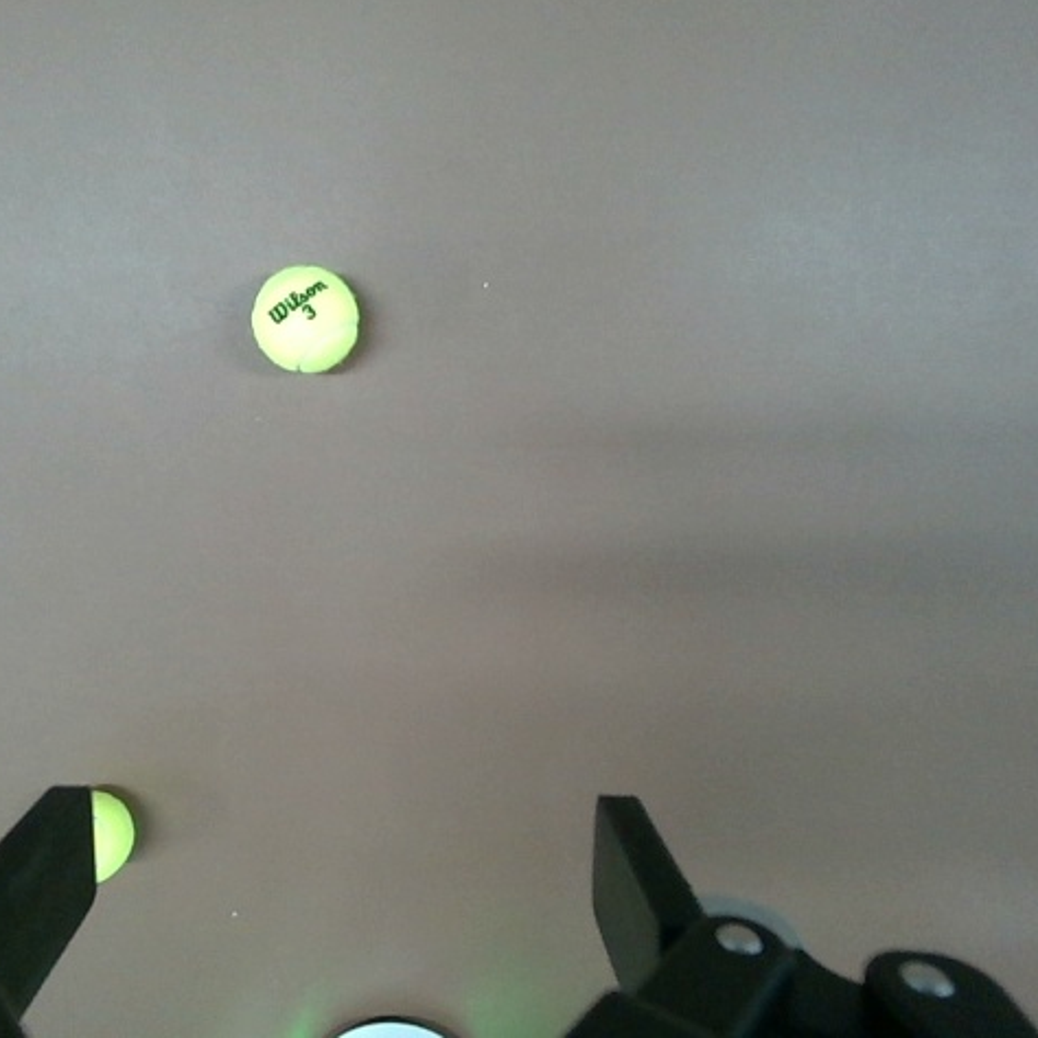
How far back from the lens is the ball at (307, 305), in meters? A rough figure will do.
Around 0.53 meters.
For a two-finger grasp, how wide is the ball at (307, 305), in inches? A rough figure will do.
I'd say 3 inches.
